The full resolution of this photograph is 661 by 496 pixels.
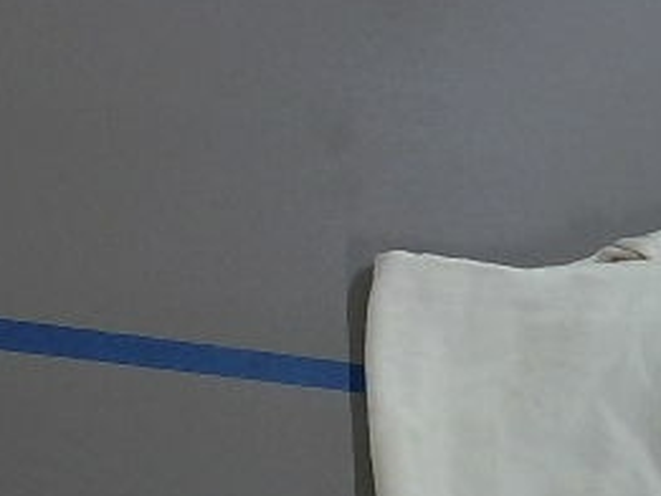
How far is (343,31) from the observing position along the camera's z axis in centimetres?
44.1

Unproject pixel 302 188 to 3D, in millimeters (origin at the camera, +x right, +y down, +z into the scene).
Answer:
(-10, -21, 416)

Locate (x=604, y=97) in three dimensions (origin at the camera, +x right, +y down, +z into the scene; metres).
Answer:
(0.108, -0.060, 0.479)

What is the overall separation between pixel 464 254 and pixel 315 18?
0.103 metres

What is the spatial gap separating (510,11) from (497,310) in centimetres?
12.6

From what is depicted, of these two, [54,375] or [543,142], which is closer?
[54,375]

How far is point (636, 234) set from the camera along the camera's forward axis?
466 millimetres

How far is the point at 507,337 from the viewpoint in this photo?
42.4 centimetres

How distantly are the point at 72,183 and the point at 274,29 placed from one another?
0.326 ft

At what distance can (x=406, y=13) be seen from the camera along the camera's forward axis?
454 millimetres

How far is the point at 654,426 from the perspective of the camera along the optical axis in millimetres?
435

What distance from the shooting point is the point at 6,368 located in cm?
35.8

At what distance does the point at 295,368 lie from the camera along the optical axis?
39.5 cm

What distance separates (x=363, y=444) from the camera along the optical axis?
1.303ft

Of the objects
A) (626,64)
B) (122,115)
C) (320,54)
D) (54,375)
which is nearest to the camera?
(54,375)

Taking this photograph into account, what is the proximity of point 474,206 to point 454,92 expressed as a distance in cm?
4.5

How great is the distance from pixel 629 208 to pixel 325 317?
0.138 m

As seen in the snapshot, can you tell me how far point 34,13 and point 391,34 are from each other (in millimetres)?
135

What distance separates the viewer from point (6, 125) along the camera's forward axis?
38.0 cm

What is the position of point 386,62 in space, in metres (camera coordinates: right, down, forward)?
(0.021, -0.070, 0.445)

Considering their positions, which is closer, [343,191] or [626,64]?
[343,191]

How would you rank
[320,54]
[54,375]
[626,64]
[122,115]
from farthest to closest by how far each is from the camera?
1. [626,64]
2. [320,54]
3. [122,115]
4. [54,375]

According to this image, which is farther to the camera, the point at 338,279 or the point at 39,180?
the point at 338,279
